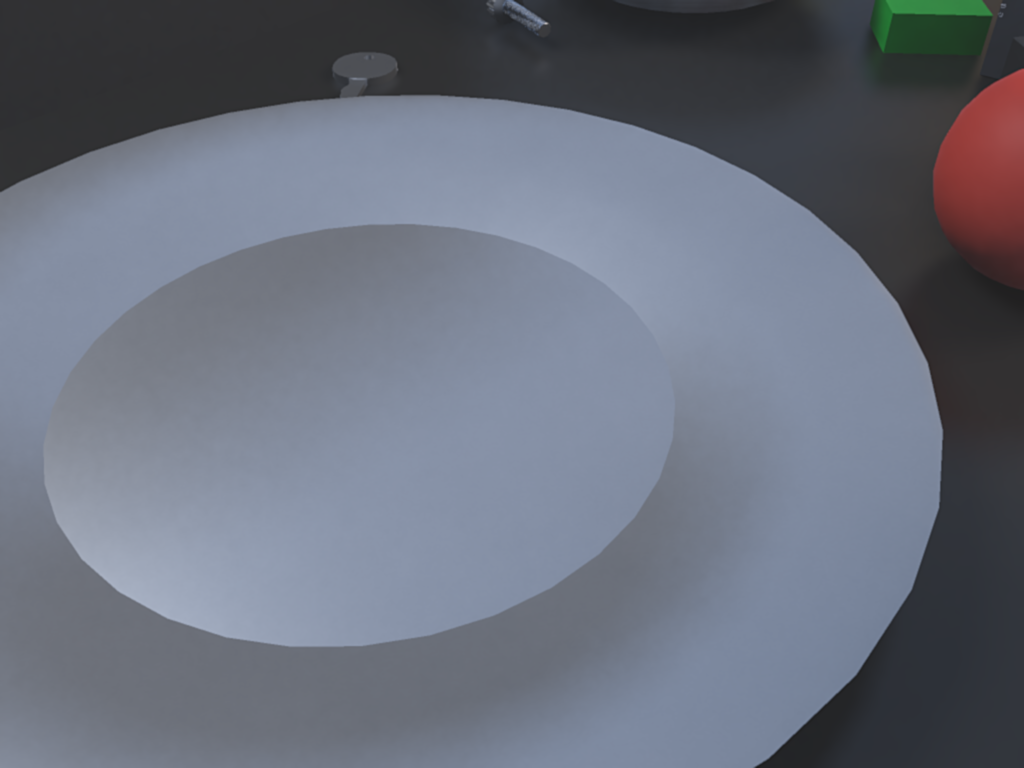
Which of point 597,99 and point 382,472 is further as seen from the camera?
point 597,99

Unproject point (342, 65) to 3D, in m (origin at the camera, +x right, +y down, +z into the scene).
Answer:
(-0.064, -0.120, 0.380)

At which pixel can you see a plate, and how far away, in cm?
[440,448], 22.3 cm

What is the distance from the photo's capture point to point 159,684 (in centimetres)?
17.3

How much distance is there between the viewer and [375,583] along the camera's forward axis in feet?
0.639

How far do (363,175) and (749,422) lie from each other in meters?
0.145

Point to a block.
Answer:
(931, 26)

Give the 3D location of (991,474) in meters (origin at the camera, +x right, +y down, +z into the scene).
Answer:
(0.105, 0.020, 0.221)

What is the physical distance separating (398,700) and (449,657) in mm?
13

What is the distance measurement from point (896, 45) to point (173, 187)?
276 millimetres

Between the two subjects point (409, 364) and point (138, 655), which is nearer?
point (138, 655)

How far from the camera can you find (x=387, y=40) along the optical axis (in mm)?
406

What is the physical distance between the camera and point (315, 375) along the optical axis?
24.2 cm

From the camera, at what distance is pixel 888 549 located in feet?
0.597

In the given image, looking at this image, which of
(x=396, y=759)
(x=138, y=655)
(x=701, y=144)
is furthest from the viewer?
(x=701, y=144)

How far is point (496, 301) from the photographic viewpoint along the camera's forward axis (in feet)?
0.867

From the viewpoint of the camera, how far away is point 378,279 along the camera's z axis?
27.2 centimetres

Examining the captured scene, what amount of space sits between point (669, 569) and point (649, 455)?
36 millimetres

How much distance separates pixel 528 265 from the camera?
0.277m
